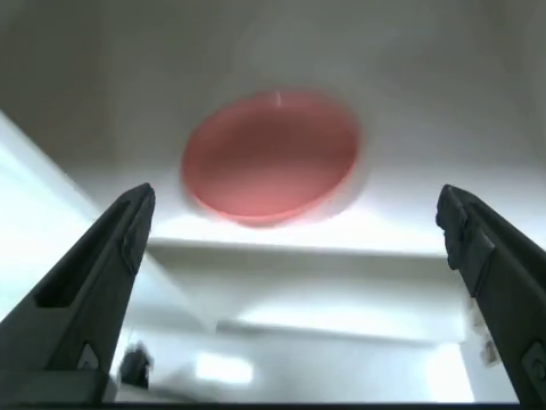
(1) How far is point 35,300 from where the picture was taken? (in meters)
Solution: The depth is 0.075m.
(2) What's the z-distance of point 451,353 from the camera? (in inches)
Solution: Looks like 23.9in.
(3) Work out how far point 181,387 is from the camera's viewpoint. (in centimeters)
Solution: The depth is 65.2cm.
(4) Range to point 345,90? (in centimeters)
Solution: I'd say 39.0cm.
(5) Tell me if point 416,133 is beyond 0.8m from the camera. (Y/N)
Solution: N
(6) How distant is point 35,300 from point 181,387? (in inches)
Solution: approx 26.1in
